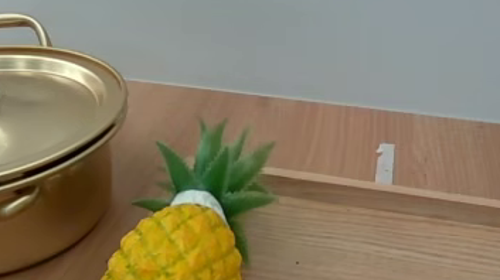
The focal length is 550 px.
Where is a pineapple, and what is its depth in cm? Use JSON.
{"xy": [174, 273], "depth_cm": 21.9}
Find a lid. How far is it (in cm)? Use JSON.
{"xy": [41, 101], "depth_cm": 31.3}
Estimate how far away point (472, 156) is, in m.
0.425
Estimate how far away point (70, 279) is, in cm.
30.1
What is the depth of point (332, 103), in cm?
48.6
